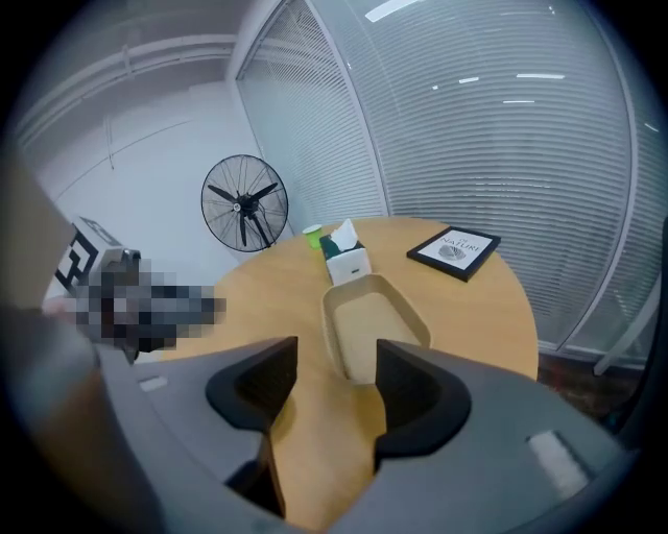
**Question:** Say how far the spot at (x=227, y=322) is from the container at (x=371, y=324). Report lengths in inches. Number only.
**Answer:** 13.7

**Question:** Could you work out the distance between the spot at (x=292, y=396) and the spot at (x=260, y=350)? Report lengths in inches. Number only.
**Answer:** 6.4

**Question:** Find the depth of the container at (x=371, y=324). Report lengths in inches. Number only.
**Answer:** 9.1

**Question:** Estimate how far from the lens the spot at (x=444, y=134) is. Report lengths in inches. Number only.
**Answer:** 16.4

**Question:** quick check: the spot at (x=412, y=280) or the spot at (x=292, y=396) closer to cam?
**Answer:** spot at (x=292, y=396)

**Question:** Depth estimate for the spot at (x=227, y=322), please. Report lengths in inches. Number only.
**Answer:** 13.2

